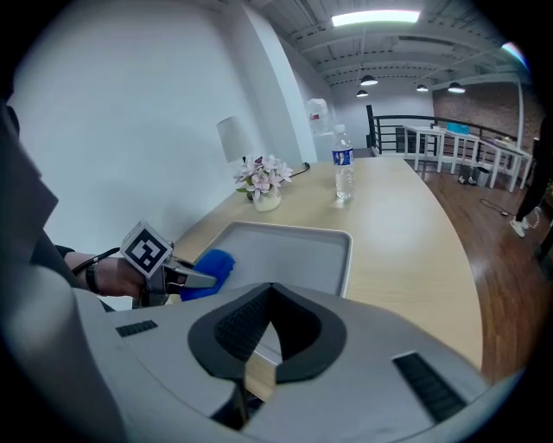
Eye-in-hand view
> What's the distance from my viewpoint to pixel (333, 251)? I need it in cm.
25.3
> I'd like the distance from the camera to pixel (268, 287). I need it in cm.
9.6
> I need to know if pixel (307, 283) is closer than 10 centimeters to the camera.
nope
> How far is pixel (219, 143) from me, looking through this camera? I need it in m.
0.748
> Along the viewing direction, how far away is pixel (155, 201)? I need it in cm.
49.7
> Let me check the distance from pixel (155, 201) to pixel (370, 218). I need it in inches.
33.6
